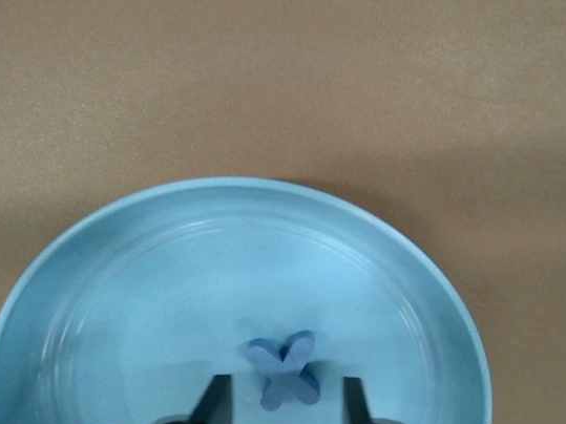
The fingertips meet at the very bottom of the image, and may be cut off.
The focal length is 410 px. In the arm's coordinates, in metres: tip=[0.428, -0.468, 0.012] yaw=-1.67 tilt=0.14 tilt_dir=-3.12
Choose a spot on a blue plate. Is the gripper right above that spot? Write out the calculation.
Blue plate: at (144, 301)
Where the gripper would land: (287, 399)
Offset right in the picture ≈ -0.057 m
Offset up in the picture ≈ 0.043 m
Picture right, in the arm's axes = (cos(yaw), sin(yaw)) = (cos(-1.67), sin(-1.67)) = (-0.099, -0.995)
Picture up, in the arm's axes = (-sin(yaw), cos(yaw)) = (0.995, -0.099)
Move = offset right × picture right + offset up × picture up = -0.057 × (-0.099, -0.995) + 0.043 × (0.995, -0.099) = (0.048, 0.052) m
New position = tip + move = (0.428, -0.468) + (0.048, 0.052) = (0.476, -0.416) m
Distance to move = √(0.048² + 0.052²) = 0.071 m
Lined up (within 0.02 m)? 0.071 ≥ 0.02, so no
